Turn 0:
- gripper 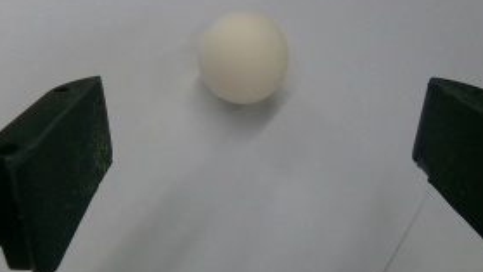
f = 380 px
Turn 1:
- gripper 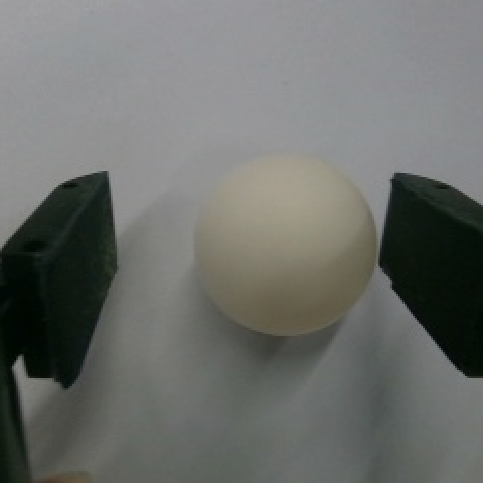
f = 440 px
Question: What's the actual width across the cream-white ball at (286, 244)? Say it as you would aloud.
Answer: Four centimetres

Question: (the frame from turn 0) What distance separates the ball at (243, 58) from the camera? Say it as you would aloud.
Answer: Fifteen centimetres

